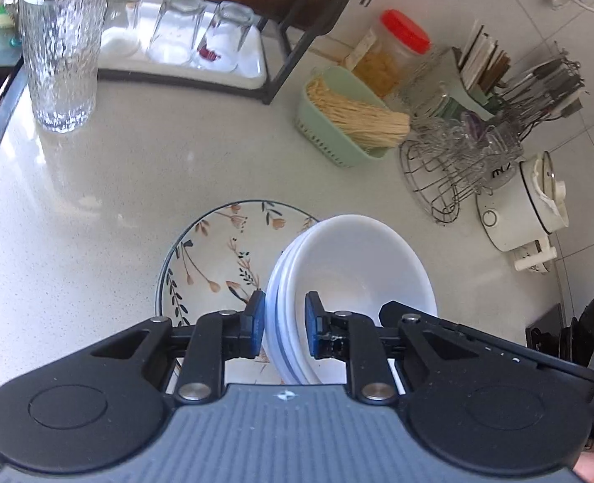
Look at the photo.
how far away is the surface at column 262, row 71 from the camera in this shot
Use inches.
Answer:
Maybe 14.4 inches.
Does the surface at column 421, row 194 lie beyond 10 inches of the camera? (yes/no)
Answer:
yes
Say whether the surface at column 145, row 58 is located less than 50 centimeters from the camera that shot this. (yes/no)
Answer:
yes
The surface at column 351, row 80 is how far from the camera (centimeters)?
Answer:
The camera is 40.5 centimeters from the surface at column 351, row 80.
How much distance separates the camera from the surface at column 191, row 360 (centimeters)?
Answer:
It's 7.2 centimeters away.
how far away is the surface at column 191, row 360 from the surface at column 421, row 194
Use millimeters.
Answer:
Looks like 474 millimeters.
